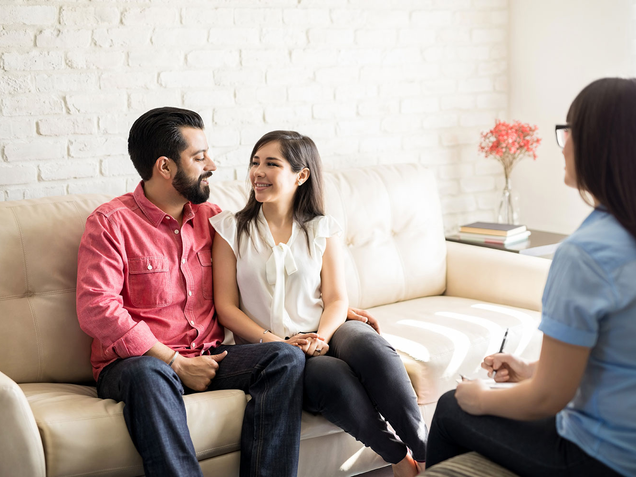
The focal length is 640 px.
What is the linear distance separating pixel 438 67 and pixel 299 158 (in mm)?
1303

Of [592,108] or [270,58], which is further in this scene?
[270,58]

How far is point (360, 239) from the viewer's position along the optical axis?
8.00ft

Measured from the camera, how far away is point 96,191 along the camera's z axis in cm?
229

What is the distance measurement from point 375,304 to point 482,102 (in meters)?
1.33

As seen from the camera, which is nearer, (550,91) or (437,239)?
(437,239)

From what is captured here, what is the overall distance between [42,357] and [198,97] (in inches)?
44.1

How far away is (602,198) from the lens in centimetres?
106

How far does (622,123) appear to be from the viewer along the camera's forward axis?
104cm

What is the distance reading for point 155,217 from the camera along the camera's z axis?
1863 mm

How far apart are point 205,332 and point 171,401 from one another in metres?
0.40

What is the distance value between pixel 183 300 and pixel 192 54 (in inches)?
40.1

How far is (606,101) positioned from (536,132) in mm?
2284

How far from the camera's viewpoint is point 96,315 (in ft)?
5.50

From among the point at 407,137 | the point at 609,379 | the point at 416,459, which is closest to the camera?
the point at 609,379

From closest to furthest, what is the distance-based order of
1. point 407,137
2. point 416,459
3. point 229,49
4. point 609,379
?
1. point 609,379
2. point 416,459
3. point 229,49
4. point 407,137

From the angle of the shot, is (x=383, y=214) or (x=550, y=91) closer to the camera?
(x=383, y=214)

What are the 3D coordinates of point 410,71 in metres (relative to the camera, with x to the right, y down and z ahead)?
(0.42, -0.77, 2.95)

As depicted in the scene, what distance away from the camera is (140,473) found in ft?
5.04

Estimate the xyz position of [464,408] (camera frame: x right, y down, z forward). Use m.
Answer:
(0.29, 0.33, 1.25)

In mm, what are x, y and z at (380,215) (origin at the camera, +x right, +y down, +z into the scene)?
(245, -90, 2500)

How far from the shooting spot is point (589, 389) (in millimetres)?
1086

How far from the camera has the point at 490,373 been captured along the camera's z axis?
1423mm
